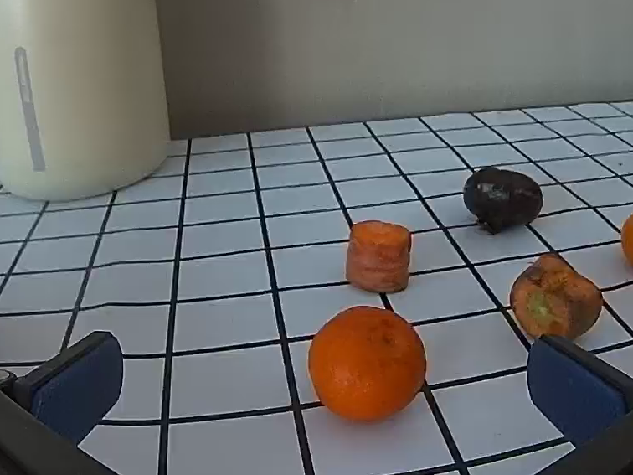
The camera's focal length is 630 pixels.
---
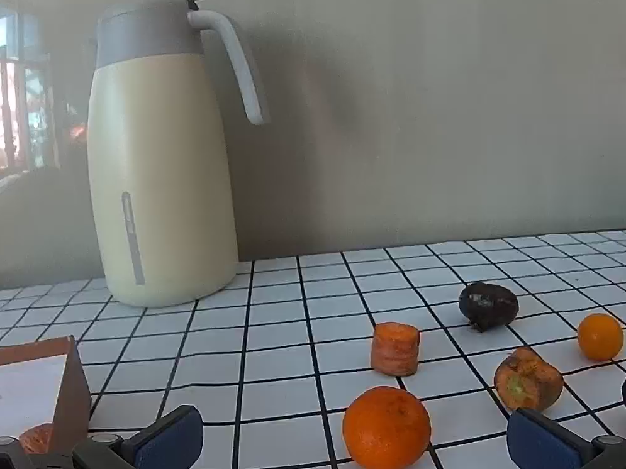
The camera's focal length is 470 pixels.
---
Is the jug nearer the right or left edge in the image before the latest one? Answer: Left.
